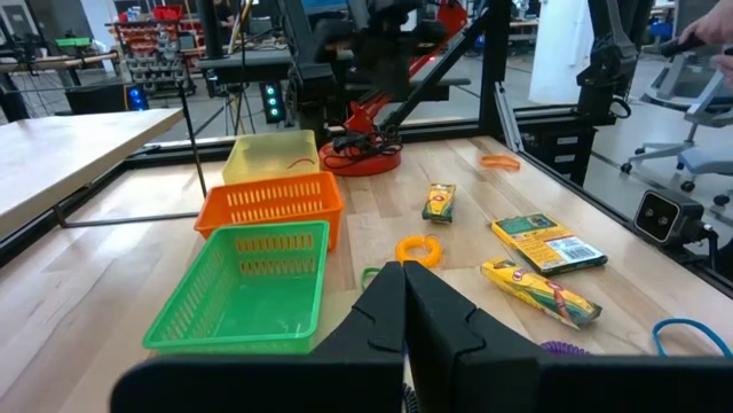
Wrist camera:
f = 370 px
Prompt: Does the orange tray at (291,199) show up to the right of the hand in the frame?
a. No
b. Yes
Response: a. No

Prompt: which way does the yellow crayon box at (525,285) need to move to get to the green tray at (243,305)? left or right?
a. left
b. right
Response: a. left

Prompt: In camera depth, does carrying the orange tray at (291,199) to the yellow crayon box at (525,285) take it farther from the lens or closer to the lens?
a. farther
b. closer
Response: b. closer

